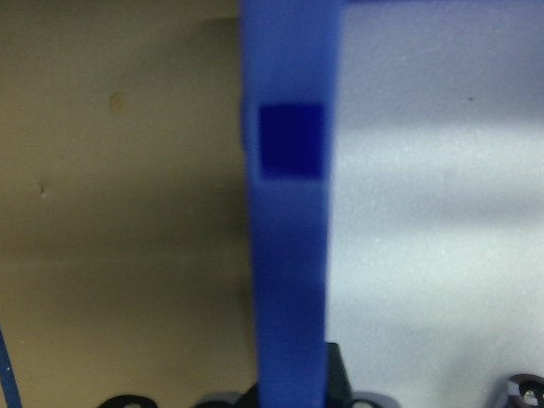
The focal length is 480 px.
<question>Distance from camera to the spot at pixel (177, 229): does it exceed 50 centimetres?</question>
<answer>nope</answer>
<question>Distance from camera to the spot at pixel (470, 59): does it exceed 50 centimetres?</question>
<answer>nope</answer>
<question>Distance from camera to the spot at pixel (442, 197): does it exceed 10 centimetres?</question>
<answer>yep</answer>
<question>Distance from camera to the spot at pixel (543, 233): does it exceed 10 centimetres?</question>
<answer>yep</answer>
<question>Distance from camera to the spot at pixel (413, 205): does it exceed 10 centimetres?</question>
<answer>yep</answer>
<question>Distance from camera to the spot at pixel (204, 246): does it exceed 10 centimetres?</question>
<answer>yep</answer>
